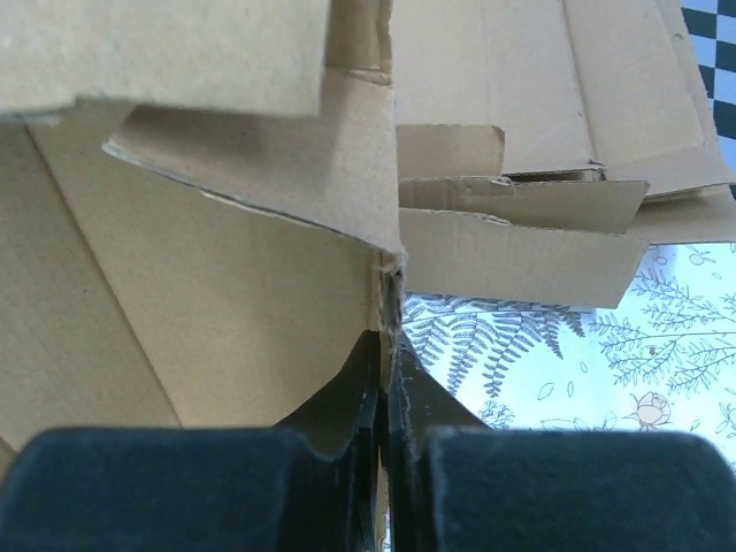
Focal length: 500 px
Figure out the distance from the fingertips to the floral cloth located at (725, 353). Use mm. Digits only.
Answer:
227
